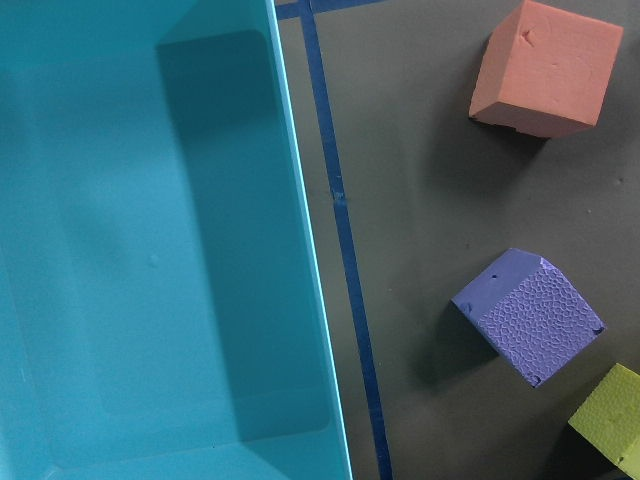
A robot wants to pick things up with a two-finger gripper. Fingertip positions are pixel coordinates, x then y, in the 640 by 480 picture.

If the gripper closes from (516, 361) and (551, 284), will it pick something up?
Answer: No

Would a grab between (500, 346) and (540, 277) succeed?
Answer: No

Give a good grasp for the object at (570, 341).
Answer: [[475, 353], [567, 272]]

